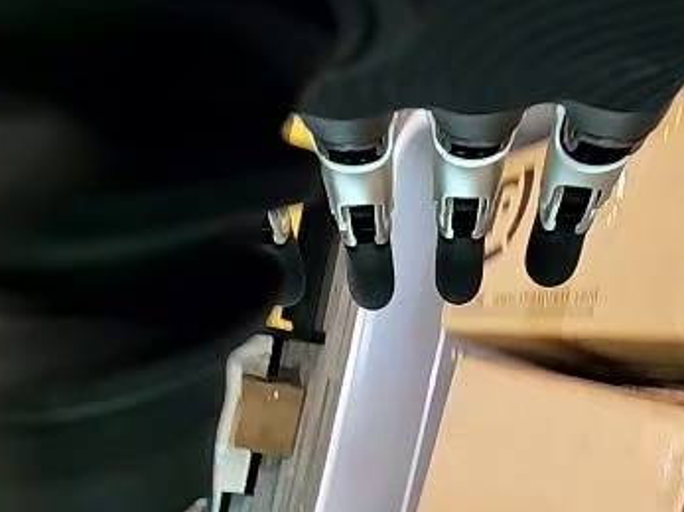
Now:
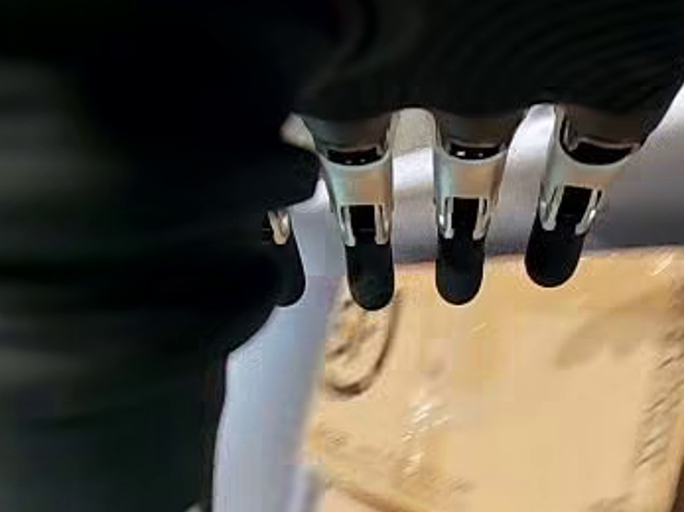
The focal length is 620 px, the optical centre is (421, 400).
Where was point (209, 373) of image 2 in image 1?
on the gripper
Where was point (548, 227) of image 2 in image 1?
on the gripper
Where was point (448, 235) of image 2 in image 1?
on the gripper
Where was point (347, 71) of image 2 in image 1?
on the gripper
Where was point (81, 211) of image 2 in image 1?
on the gripper
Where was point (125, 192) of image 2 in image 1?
on the gripper
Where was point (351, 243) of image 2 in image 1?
on the gripper
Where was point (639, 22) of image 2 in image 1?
on the gripper
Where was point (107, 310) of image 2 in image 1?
on the gripper
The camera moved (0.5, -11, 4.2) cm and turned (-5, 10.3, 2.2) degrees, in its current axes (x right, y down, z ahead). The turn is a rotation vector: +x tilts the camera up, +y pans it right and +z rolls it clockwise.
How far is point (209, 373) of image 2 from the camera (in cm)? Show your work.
In image 1: it moves with the camera, so can't triangulate
Estimated depth ≈ 5.7 cm
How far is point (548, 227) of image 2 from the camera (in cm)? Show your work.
In image 1: it moves with the camera, so can't triangulate
Estimated depth ≈ 14.6 cm
